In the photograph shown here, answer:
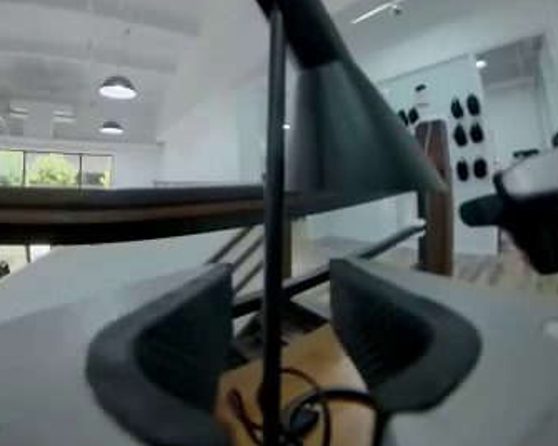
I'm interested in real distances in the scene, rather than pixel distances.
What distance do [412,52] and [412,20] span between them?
19.73 inches

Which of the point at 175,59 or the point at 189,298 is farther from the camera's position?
the point at 175,59

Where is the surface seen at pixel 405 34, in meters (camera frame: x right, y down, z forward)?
(1.934, -2.633, 2.739)

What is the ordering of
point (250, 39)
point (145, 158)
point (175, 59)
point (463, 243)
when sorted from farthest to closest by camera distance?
point (145, 158) → point (175, 59) → point (463, 243) → point (250, 39)

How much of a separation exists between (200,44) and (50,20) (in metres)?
2.606

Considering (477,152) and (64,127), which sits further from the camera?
(64,127)

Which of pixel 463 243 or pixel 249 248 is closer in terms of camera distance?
pixel 249 248

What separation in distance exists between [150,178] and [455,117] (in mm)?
6608

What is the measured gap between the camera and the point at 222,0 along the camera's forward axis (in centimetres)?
272.7

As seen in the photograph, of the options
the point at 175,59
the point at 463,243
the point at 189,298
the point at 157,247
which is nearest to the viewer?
the point at 189,298

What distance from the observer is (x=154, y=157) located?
5970mm

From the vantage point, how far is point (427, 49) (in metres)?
2.636

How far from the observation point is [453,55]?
2.444 m

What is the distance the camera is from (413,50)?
2767 mm

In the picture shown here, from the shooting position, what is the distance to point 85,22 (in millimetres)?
2494

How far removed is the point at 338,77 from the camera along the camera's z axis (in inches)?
5.56

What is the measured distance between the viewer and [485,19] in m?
1.966

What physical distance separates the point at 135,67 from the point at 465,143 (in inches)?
232.09

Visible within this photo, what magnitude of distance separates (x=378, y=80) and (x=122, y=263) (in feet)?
13.052

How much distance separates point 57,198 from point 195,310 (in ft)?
1.095

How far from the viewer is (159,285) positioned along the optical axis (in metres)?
0.082

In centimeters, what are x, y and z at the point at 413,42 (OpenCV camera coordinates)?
(201.7, -245.7, 271.6)

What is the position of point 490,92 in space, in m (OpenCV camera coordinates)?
(3.628, -1.909, 3.095)
